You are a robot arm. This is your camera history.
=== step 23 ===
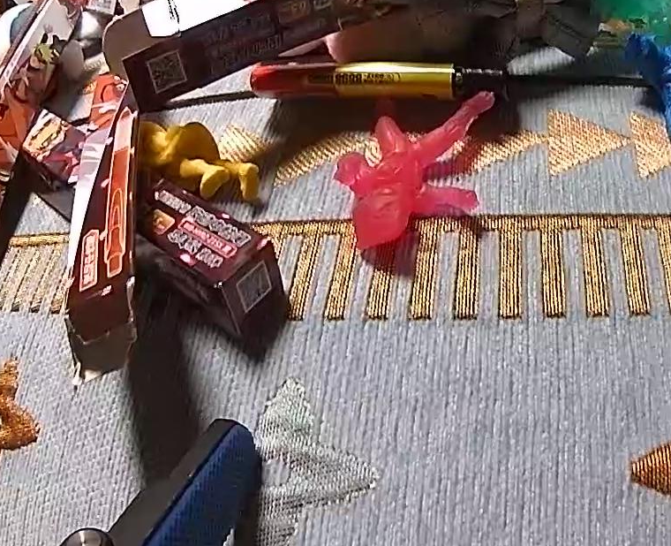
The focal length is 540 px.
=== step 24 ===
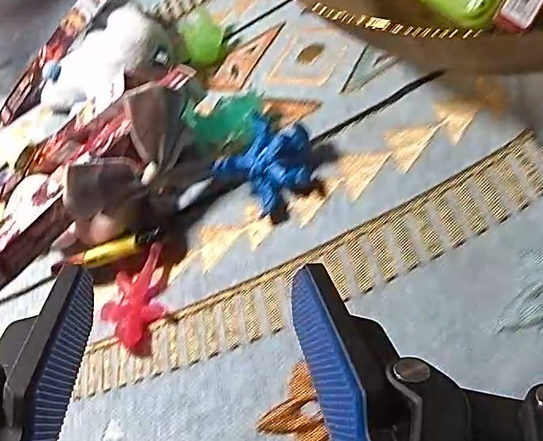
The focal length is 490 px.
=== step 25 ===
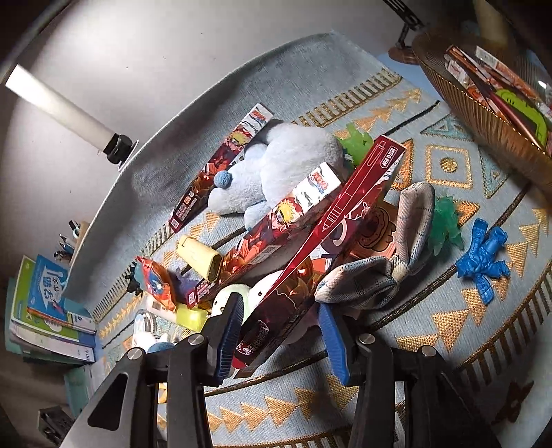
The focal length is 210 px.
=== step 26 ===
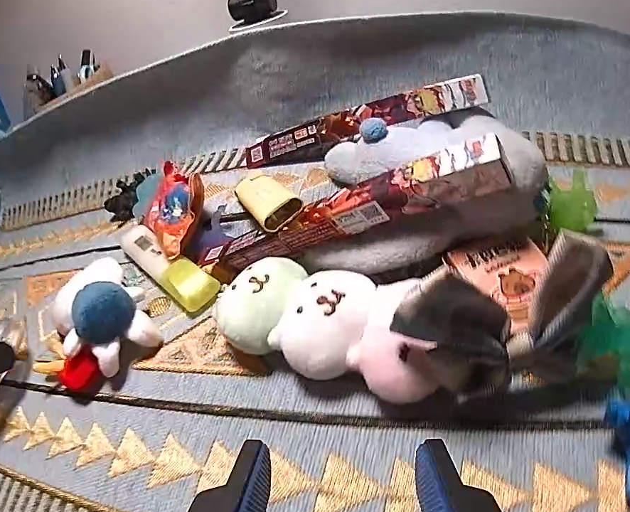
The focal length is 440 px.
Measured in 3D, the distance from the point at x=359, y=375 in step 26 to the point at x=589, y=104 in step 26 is 264 mm.
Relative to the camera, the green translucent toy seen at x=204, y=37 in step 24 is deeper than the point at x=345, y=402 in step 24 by 238 mm.
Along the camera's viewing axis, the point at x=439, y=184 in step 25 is 129 mm out.
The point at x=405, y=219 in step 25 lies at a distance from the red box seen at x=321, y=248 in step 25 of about 44 mm.
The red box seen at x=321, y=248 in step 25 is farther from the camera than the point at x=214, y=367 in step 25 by 39 mm.
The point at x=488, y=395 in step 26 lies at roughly 162 mm from the camera.
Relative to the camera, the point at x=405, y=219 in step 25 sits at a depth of 82 mm.
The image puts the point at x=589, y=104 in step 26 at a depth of 269 mm.
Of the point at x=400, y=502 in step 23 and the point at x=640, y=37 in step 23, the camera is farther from the point at x=640, y=37 in step 23.
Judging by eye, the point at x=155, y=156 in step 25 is 196 mm from the camera.
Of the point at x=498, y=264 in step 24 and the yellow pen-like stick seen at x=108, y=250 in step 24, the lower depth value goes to the point at x=498, y=264 in step 24.
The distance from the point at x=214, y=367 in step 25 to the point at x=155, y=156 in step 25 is 225 mm.
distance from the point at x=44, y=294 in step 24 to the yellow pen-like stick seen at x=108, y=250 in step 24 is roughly 74 mm
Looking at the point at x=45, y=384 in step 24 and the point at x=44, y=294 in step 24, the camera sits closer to the point at x=45, y=384 in step 24.
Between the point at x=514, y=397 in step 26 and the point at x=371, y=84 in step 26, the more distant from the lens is the point at x=371, y=84 in step 26.
